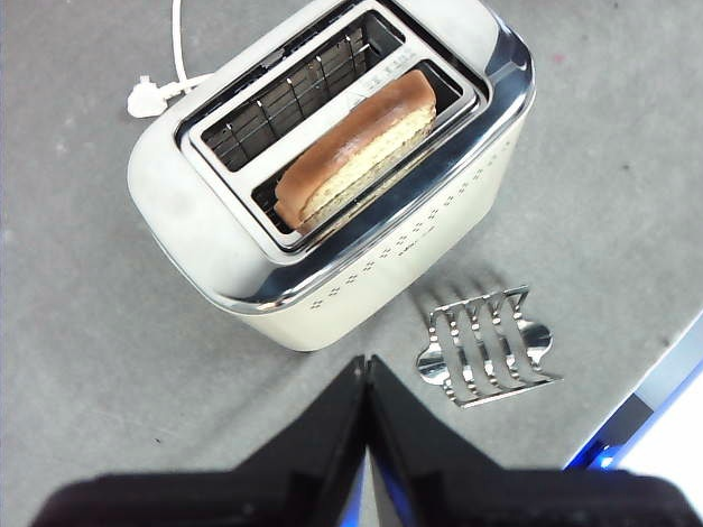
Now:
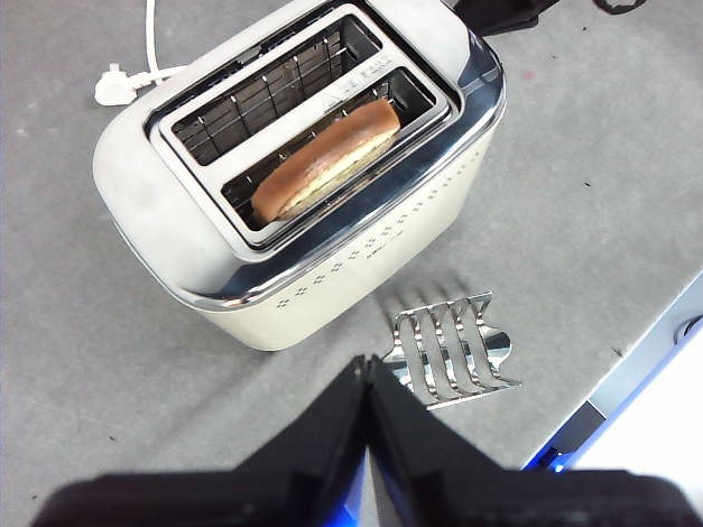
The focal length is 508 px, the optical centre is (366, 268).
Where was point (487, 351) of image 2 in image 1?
[526, 345]
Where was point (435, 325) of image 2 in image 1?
[472, 320]
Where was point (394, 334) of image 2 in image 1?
[429, 331]
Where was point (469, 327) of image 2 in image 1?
[506, 321]
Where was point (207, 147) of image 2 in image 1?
[237, 153]
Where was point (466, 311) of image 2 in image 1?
[503, 304]
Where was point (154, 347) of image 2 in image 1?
[194, 350]
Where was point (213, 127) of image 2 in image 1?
[241, 132]
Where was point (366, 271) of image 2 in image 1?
[398, 269]
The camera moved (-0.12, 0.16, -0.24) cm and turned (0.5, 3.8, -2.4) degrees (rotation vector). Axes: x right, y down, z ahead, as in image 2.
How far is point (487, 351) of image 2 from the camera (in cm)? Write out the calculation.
In image 1: (526, 345)
Lens distortion: small
Corrected for the turn = (526, 345) rotated by (-0.5, -3.8, 2.4) degrees = (487, 354)
Shift in y = 354 - 351 = 3 px, too small to triangulate
Depth by eye ≈ 44.5 cm
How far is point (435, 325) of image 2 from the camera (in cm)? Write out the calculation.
In image 1: (472, 320)
Lens distortion: small
Corrected for the turn = (472, 320) rotated by (-0.5, -3.8, 2.4) degrees = (435, 328)
Shift in y = 328 - 325 = 3 px, too small to triangulate
Depth by eye ≈ 45.2 cm
